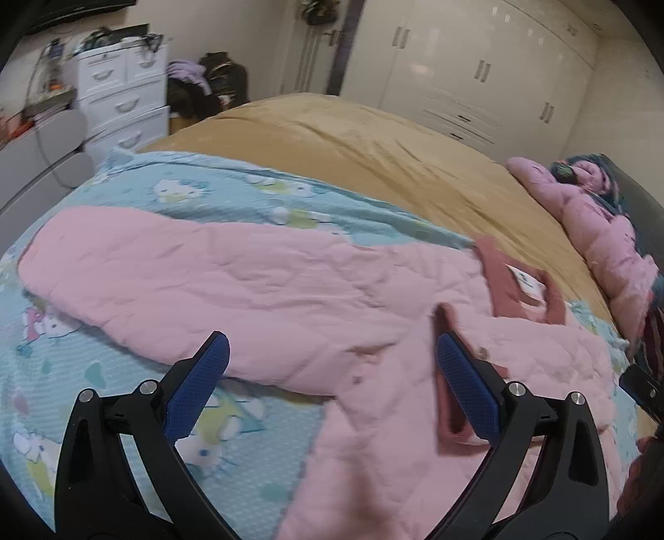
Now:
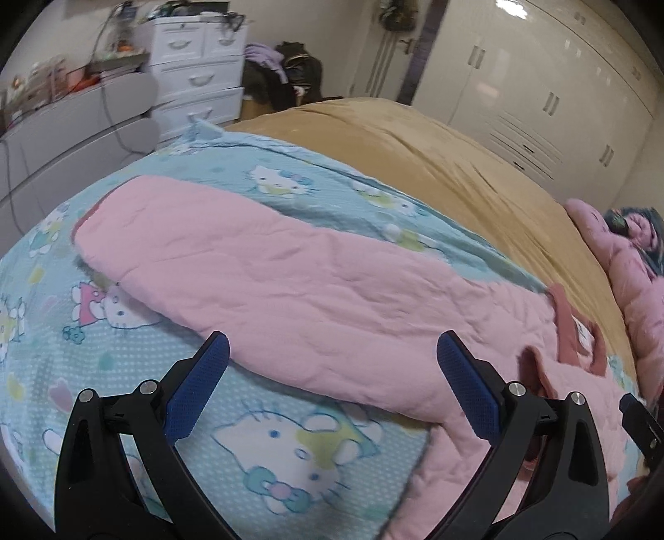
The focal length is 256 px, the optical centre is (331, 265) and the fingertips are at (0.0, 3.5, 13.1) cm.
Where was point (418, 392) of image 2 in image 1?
[287, 362]
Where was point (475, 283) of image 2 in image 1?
[369, 247]
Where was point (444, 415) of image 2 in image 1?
[328, 386]
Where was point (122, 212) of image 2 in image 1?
[49, 242]
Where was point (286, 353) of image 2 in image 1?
[161, 334]
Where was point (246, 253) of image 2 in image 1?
[137, 256]
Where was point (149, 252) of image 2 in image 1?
[66, 269]
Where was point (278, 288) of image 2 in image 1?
[163, 282]
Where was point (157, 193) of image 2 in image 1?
[74, 221]
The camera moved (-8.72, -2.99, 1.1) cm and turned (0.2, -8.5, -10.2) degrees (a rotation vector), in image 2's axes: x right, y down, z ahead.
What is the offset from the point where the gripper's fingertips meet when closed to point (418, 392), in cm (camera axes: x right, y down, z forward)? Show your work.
In image 1: (287, 362)
Lens distortion: too large to triangulate
Depth by eye ~ 17.8 cm
Right of the camera ~ 6.9 cm
Down from the camera ~ 10.2 cm
From the fingertips = (right, down, depth) - fingertips = (6.9, 10.2, 17.8) - (0.0, 3.5, 13.1) = (6.9, 6.7, 4.7) cm
Is that point where the fingertips would close? no
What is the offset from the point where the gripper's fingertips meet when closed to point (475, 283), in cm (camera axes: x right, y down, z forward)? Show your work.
In image 1: (369, 247)
Lens distortion: too large to triangulate
Depth by eye ~ 26.9 cm
Right of the camera ~ 17.1 cm
Down from the camera ~ 2.1 cm
From the fingertips = (right, down, depth) - fingertips = (17.1, 2.1, 26.9) - (0.0, 3.5, 13.1) = (17.1, -1.4, 13.8) cm
Is that point where the fingertips would close? no
